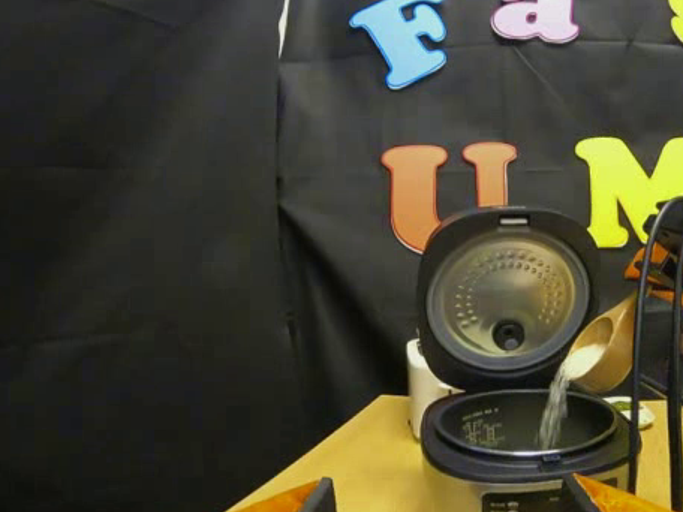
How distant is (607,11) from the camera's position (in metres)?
0.980

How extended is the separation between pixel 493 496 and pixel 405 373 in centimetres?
75.7

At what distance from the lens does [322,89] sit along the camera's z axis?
1.227 meters

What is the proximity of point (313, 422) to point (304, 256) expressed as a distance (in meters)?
0.490

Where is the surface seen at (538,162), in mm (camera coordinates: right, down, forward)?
(462, -262, 1055)

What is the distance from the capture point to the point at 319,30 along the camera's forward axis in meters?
1.251

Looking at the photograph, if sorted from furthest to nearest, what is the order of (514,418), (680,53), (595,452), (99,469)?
1. (680,53)
2. (99,469)
3. (514,418)
4. (595,452)

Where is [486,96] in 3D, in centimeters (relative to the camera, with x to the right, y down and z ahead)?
(34.4, -46.3, 110.5)

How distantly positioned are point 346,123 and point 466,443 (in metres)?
0.999

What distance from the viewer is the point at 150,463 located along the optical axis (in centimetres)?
88.9

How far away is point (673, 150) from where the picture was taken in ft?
3.039

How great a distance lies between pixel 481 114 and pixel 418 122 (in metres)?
0.160

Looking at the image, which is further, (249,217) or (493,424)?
(249,217)

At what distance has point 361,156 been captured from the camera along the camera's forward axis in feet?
3.868

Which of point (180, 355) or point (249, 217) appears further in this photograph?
point (249, 217)

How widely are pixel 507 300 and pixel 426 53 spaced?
927 millimetres

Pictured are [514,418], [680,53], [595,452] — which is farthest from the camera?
[680,53]

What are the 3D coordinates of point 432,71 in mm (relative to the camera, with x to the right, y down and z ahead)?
(212, -552, 1151)

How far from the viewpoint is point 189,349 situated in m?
0.998

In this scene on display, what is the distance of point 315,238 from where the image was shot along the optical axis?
1.167m

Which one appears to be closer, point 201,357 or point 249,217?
point 201,357

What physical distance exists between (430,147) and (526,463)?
934mm

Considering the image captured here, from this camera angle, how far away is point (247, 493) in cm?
103.2
